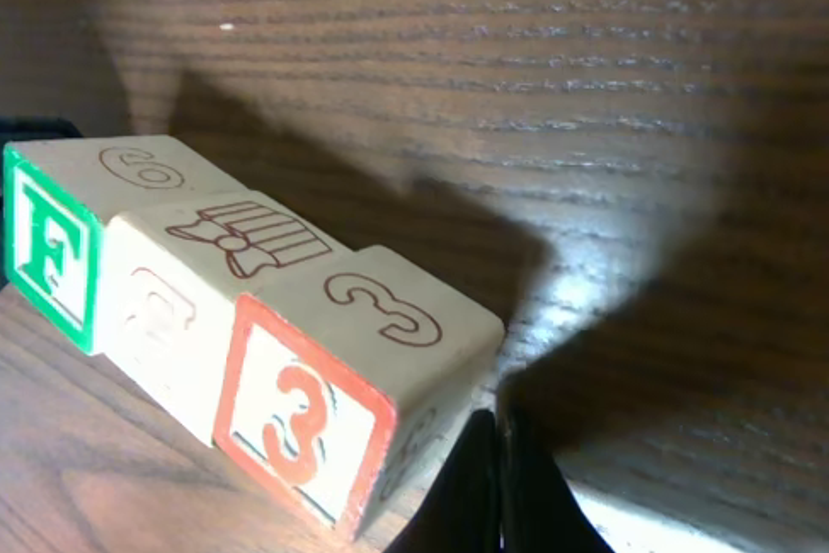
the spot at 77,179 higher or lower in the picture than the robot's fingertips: higher
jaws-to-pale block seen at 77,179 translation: 2.8 in left, 1.7 in up and 0.7 in forward
